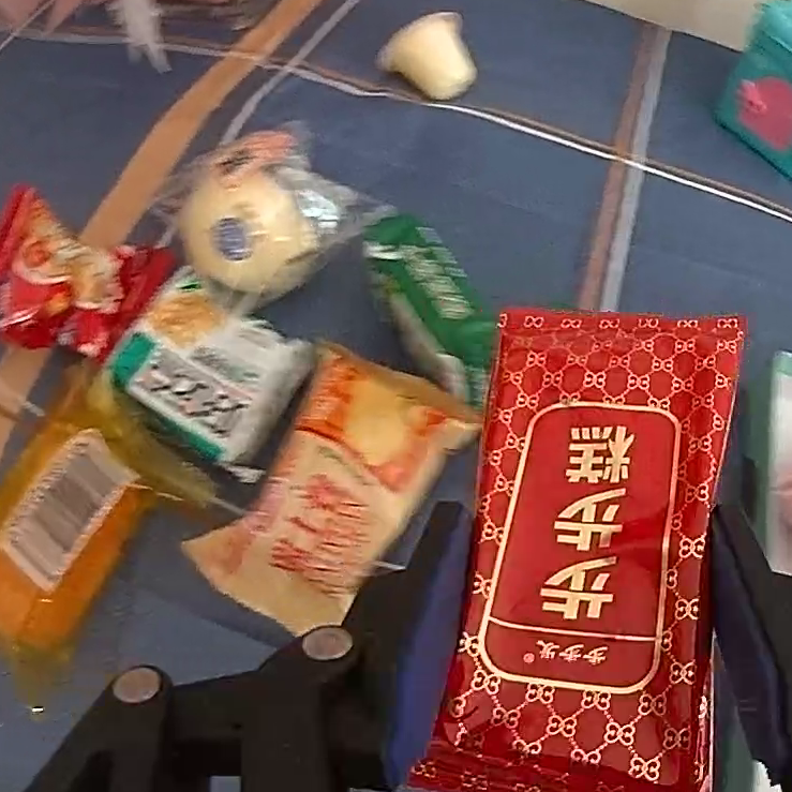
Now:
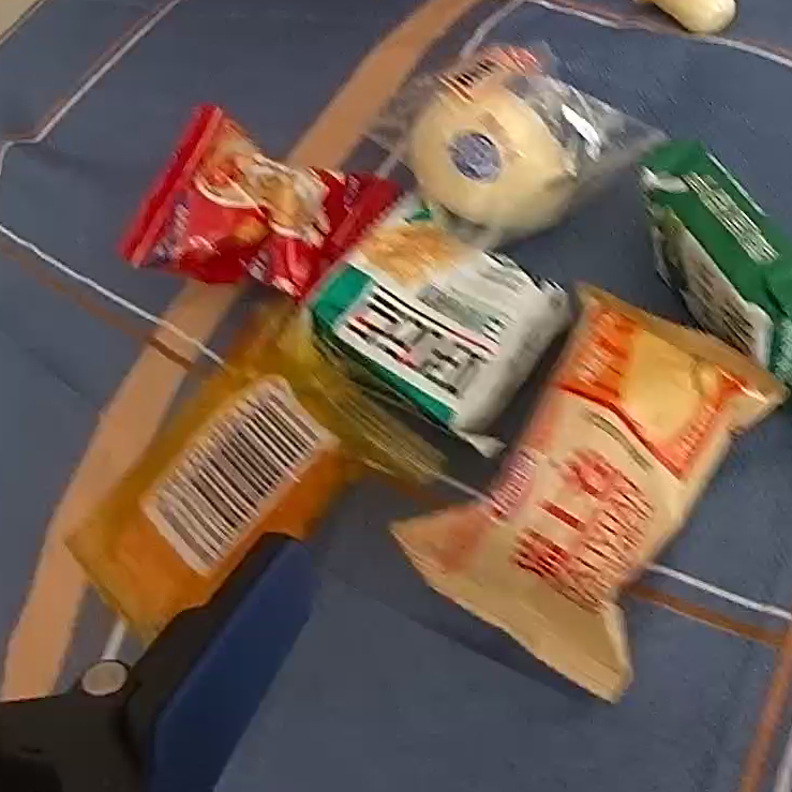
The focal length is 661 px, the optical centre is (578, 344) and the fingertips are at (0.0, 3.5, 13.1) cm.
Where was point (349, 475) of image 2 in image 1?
[148, 503]
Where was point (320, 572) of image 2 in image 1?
[132, 582]
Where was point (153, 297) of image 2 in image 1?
out of view
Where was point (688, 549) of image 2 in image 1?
[416, 546]
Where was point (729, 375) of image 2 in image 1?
[434, 410]
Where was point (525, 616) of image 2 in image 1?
[283, 604]
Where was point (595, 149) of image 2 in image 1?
[333, 223]
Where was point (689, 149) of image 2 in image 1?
[405, 223]
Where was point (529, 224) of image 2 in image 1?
[279, 289]
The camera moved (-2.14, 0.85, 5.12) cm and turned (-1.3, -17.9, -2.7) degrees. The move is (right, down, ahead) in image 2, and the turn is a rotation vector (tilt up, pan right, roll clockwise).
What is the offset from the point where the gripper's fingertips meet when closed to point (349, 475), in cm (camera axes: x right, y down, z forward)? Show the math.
In image 1: (148, 503)
Lens distortion: too large to triangulate
Estimated depth ≈ 16.8 cm
Right of the camera ≈ -6.2 cm
Down from the camera ≈ 3.5 cm
Offset = (right, down, depth) − fingertips = (-6.2, 3.5, 16.8) − (0.0, 3.5, 13.1) = (-6.2, 0.0, 3.7) cm
Between the fingers? no
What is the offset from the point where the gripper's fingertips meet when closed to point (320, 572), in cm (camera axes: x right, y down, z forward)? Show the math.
In image 1: (132, 582)
Lens distortion: too large to triangulate
Estimated depth ≈ 17.5 cm
Right of the camera ≈ -7.6 cm
Down from the camera ≈ 6.7 cm
Offset = (right, down, depth) − fingertips = (-7.6, 6.7, 17.5) − (0.0, 3.5, 13.1) = (-7.6, 3.2, 4.4) cm
Between the fingers? no
